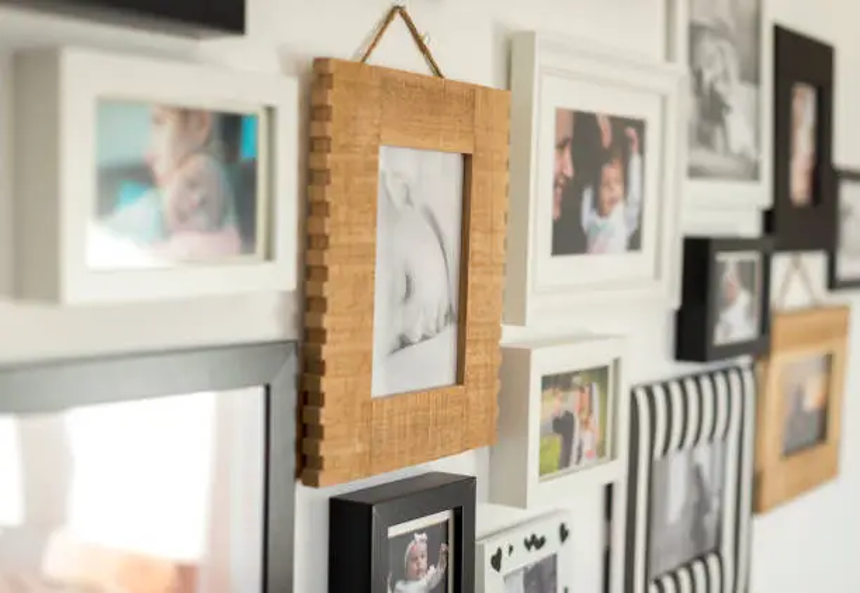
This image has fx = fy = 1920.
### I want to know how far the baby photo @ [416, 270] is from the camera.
4.3 feet

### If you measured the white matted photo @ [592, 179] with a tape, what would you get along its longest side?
0.7 feet

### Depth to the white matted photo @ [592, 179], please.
5.0 feet

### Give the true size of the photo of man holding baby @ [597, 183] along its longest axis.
0.4 feet

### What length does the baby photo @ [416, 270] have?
0.5 feet

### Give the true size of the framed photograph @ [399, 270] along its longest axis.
0.9 feet

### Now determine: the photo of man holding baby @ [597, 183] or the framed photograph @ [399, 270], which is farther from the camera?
The photo of man holding baby

